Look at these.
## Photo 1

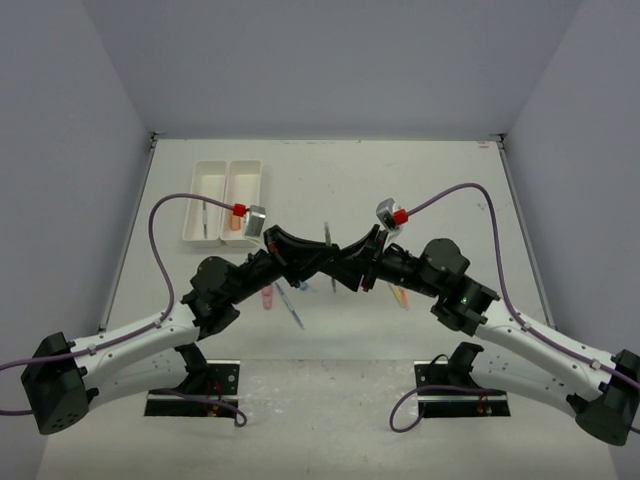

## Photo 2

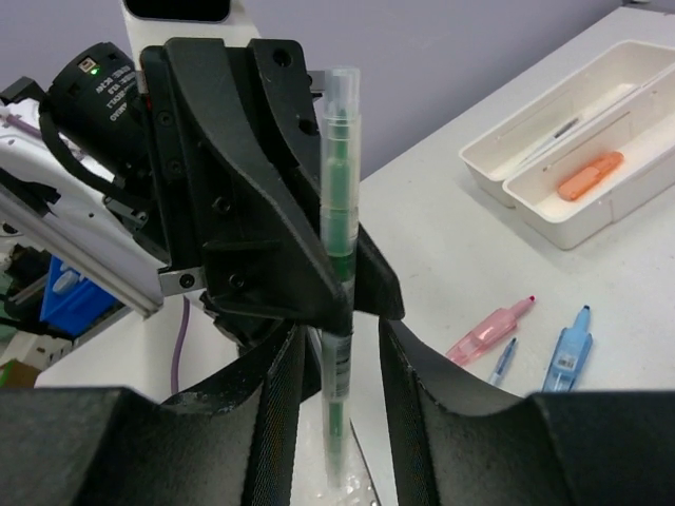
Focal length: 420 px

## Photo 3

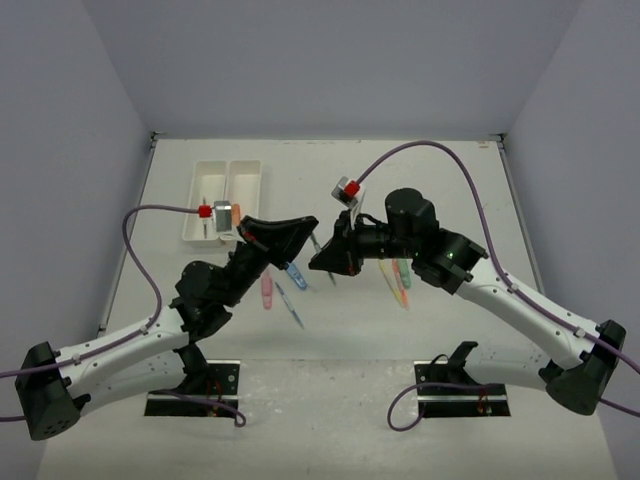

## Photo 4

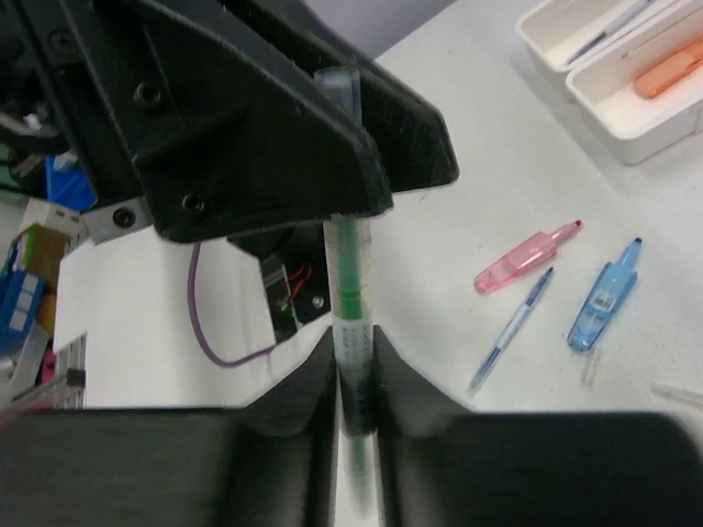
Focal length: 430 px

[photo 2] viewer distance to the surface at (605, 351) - 37.9 centimeters
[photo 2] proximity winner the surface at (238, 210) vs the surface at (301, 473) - The surface at (238, 210)
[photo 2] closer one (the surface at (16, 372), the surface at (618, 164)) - The surface at (618, 164)
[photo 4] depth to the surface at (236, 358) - 56.3 centimeters
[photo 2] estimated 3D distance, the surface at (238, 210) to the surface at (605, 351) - 37.8 centimeters
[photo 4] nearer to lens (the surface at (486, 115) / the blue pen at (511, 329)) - The blue pen at (511, 329)
